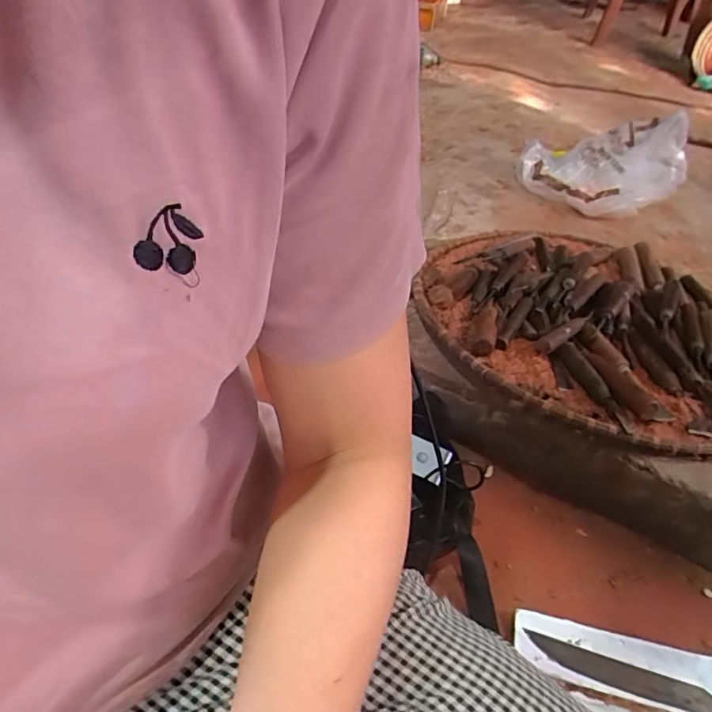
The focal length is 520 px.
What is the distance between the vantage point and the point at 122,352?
0.155 meters

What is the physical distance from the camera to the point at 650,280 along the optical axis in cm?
84.1

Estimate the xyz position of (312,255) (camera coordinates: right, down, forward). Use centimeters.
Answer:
(-1.7, -4.1, 20.9)

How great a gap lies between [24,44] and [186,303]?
7.7cm

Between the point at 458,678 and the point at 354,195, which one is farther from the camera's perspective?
the point at 458,678

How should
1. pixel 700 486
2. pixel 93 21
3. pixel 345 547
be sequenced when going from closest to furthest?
pixel 93 21 → pixel 345 547 → pixel 700 486

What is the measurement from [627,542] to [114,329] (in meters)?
0.635

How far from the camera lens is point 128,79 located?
144mm

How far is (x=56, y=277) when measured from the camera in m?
0.144

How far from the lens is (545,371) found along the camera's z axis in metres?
0.629

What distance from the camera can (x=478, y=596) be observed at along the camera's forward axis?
1.759 feet

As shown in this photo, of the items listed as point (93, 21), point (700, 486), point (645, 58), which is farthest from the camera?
point (645, 58)

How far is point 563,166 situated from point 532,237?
282 millimetres

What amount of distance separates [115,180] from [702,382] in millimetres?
711

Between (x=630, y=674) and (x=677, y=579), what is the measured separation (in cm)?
12.7

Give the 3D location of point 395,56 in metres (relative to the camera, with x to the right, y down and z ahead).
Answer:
(0.015, -0.112, 0.194)

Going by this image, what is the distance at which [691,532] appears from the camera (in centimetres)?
58.8

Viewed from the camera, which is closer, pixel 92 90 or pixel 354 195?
pixel 92 90

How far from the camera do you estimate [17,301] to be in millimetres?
140

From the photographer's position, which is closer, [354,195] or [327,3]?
[327,3]

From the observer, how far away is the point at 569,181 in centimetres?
102.8

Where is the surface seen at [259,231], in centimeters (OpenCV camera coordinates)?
(-3.3, -4.3, 18.0)

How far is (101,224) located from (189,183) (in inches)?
1.12
